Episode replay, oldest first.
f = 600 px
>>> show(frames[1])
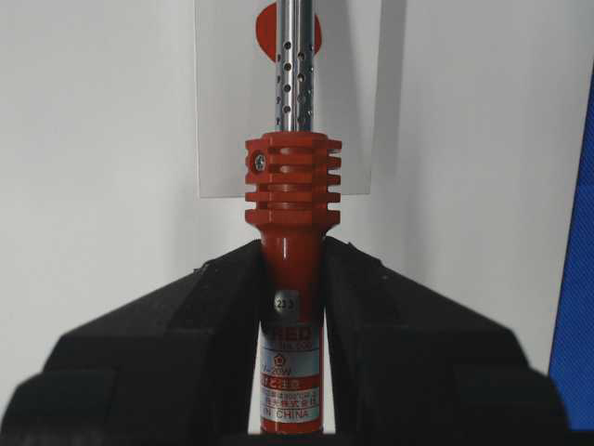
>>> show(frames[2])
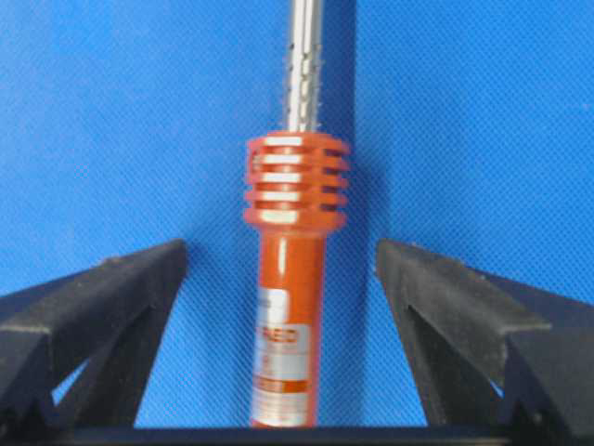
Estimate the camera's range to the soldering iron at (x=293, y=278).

approx. 14.7 cm

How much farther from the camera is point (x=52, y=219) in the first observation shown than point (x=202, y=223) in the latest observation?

5.7 cm

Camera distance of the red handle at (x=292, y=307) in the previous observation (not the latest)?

approx. 14.6 cm

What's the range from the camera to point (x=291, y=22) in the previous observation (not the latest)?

approx. 14.9 cm

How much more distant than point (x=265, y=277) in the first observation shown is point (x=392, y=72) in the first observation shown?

approx. 6.7 cm

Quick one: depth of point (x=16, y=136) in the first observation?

approx. 20.8 cm

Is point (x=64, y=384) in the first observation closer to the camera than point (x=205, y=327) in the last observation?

yes

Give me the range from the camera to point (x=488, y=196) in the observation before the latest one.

approx. 23.5 cm

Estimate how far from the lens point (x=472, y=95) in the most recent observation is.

approx. 15.6 cm

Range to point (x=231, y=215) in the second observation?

approx. 16.0 cm

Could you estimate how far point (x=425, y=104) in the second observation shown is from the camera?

approx. 15.7 cm

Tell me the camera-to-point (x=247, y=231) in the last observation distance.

approx. 16.0 cm

